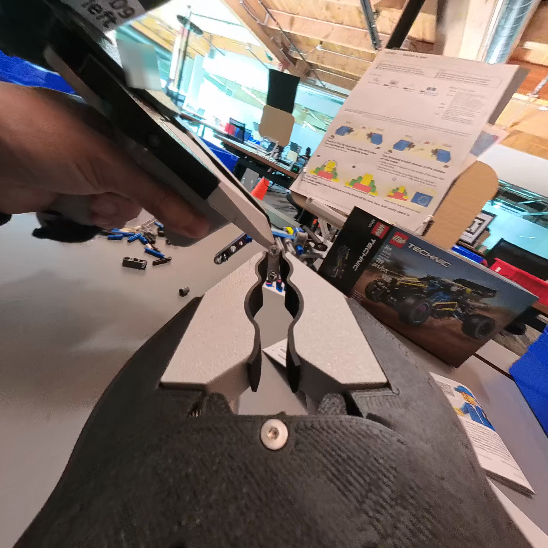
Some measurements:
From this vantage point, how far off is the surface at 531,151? It's about 477.4 cm away.
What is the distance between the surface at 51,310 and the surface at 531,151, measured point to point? roughly 763.7 cm
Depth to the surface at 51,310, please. Looks like 17.5 cm.
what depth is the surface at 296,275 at I'd estimate 10.9 cm.
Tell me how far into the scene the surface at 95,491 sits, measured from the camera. Its depth is about 4.2 cm.
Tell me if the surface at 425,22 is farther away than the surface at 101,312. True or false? True.
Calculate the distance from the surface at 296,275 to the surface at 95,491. They're about 8.9 cm apart.
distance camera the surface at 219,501 Looks like 4.1 cm.
